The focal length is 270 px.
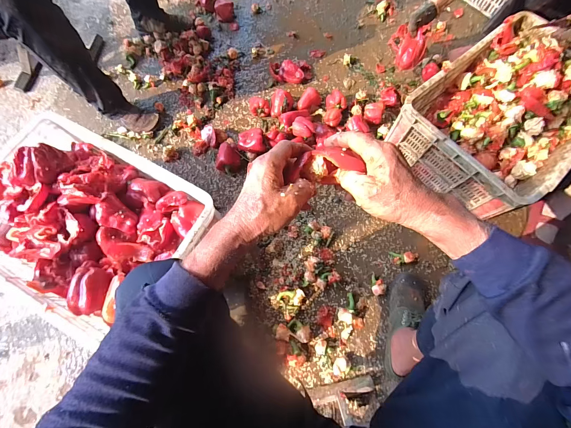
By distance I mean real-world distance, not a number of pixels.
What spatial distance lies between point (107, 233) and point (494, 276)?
668 mm

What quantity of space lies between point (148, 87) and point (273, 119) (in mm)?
471

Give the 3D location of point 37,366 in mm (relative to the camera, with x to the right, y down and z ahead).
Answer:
(-649, 401, 706)

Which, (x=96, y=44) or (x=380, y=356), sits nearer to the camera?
(x=380, y=356)

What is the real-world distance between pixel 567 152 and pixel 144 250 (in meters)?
0.96

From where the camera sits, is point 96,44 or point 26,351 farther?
point 96,44

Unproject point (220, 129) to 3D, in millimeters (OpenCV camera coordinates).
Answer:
(-219, -282, 901)

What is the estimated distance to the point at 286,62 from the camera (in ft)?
3.15

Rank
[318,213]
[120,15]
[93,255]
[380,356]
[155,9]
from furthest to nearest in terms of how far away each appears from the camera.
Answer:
1. [120,15]
2. [155,9]
3. [318,213]
4. [380,356]
5. [93,255]

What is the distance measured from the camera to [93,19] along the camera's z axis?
1.04 metres

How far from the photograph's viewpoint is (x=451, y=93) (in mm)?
747

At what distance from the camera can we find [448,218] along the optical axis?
11.07 inches

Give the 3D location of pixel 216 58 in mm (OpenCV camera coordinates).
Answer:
(-257, -578, 998)

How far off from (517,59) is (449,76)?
0.17 m

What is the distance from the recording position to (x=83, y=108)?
94.7 centimetres

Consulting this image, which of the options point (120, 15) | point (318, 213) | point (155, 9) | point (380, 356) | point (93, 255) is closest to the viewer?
point (93, 255)

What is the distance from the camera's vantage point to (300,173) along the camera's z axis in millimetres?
355

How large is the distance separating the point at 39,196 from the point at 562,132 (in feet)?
4.05

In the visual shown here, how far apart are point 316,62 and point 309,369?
102.0cm

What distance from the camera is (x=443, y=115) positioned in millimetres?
722

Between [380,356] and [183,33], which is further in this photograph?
[183,33]

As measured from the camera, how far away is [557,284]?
254 mm

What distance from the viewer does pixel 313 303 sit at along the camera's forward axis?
2.459 ft
